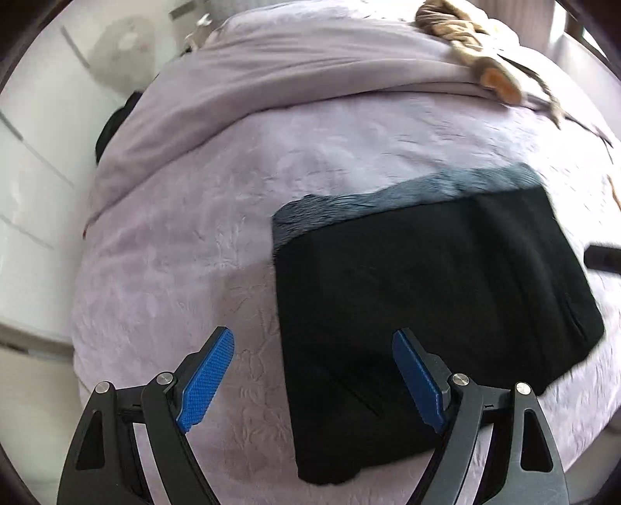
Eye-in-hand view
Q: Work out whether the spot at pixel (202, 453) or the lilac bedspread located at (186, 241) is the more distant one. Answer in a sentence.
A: Comparing the spot at pixel (202, 453) with the lilac bedspread located at (186, 241), the object at greater depth is the lilac bedspread located at (186, 241).
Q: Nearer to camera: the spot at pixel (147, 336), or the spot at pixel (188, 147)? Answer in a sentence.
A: Of the two, the spot at pixel (147, 336) and the spot at pixel (188, 147), the one nearest the camera is the spot at pixel (147, 336).
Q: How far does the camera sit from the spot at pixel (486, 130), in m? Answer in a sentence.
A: The spot at pixel (486, 130) has a depth from the camera of 0.225 meters.
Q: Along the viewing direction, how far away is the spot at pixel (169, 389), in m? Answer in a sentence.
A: In this image, the depth of the spot at pixel (169, 389) is roughly 0.066 meters.
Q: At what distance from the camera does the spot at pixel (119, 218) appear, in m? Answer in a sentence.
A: The camera sees the spot at pixel (119, 218) at a depth of 0.265 meters.
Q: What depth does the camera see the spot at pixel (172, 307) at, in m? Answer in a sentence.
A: The spot at pixel (172, 307) appears at a camera distance of 0.207 meters.
